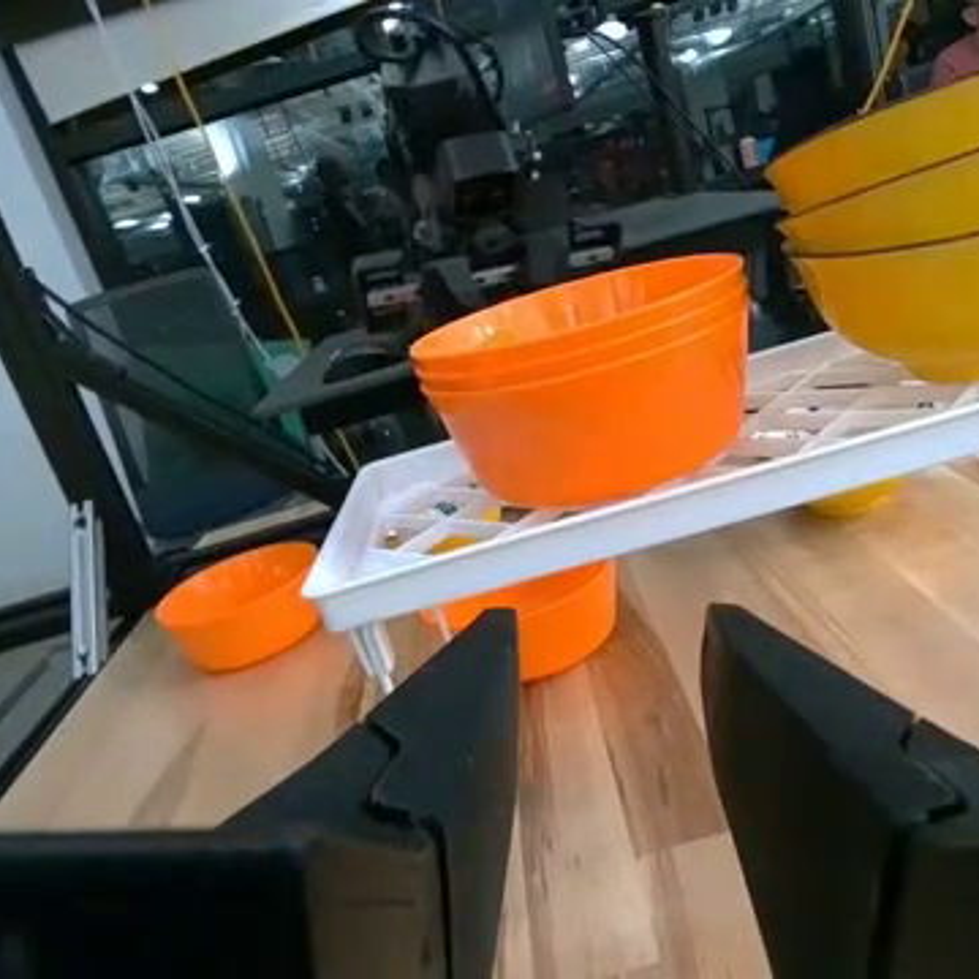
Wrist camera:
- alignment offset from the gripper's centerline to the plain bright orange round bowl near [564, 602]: Right: 1 centimeter, down: 17 centimeters.
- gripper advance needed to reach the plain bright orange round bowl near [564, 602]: 33 centimeters.
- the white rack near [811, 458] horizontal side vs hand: Right.
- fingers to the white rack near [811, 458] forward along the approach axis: 15 centimeters.
